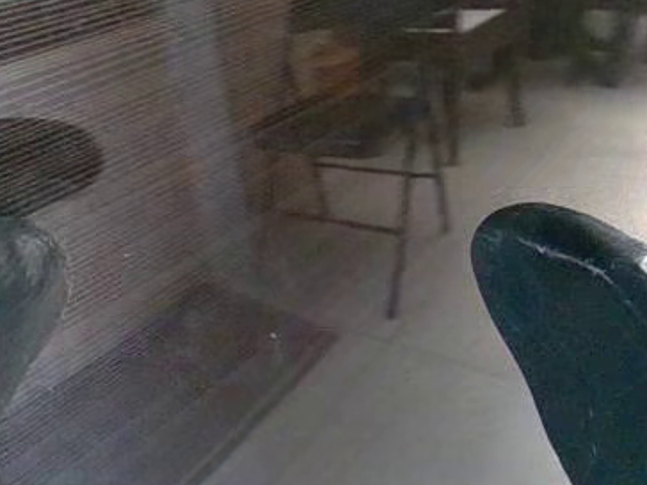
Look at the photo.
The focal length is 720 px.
Input: How far away does the point at 615,299 sit from the point where this was shot?
[a] 5.4 cm [b] 8.1 cm
Output: b
Input: At what distance from the camera does the point at 601,398 appear?
[a] 1.7 cm [b] 3.7 cm [c] 0.8 cm [d] 7.9 cm
Output: d
Input: Farther one, the point at 479,272 or the point at 0,313?
[a] the point at 479,272 [b] the point at 0,313
Output: a
